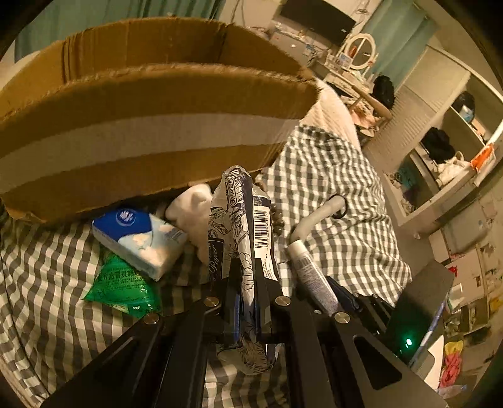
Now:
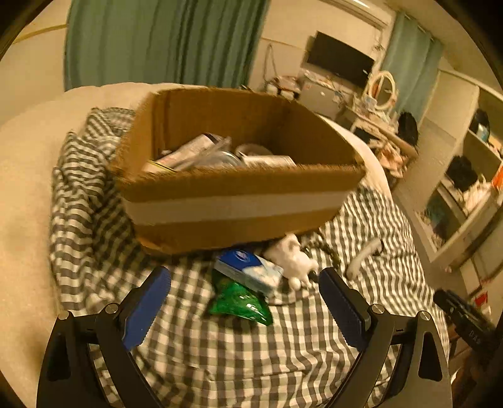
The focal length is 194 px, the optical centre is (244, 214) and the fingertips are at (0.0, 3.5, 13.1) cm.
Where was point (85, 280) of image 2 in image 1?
out of view
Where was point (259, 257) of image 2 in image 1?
[154, 218]
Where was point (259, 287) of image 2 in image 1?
[140, 264]
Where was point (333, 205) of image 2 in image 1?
[269, 138]
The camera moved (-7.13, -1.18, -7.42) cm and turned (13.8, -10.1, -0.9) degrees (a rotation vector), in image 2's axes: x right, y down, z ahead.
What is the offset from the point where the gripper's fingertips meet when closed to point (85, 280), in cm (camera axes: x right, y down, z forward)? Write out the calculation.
Same point in image 1: out of view, so can't triangulate
Estimated depth ~ 14.8 cm
Right of the camera ~ -17.1 cm
Down from the camera ~ 7.1 cm
Offset = (right, down, depth) - fingertips = (-17.1, 7.1, 14.8) - (0.0, 3.5, 13.1) = (-17.1, 3.6, 1.7) cm
Between the fingers? no
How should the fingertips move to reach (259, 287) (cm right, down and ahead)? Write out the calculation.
Same point in image 1: (140, 264)
Lens distortion: too large to triangulate
Estimated depth ~ 19.7 cm
Right of the camera ~ 1.7 cm
Down from the camera ~ 7.8 cm
Offset = (right, down, depth) - fingertips = (1.7, 7.8, 19.7) - (0.0, 3.5, 13.1) = (1.7, 4.3, 6.6) cm
Between the fingers? no
